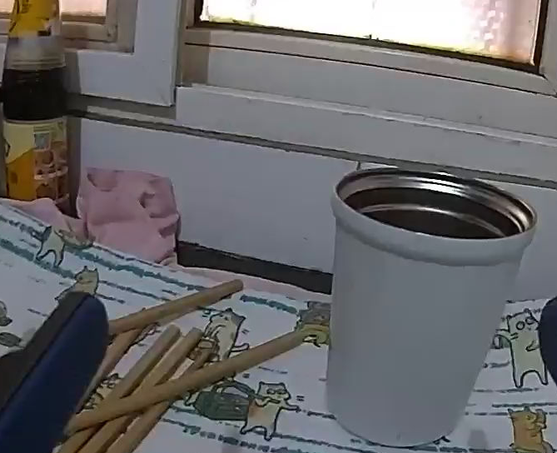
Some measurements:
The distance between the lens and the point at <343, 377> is 9 inches.
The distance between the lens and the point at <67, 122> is 16 inches.
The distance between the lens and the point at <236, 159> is 16 inches.
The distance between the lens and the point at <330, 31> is 17 inches.
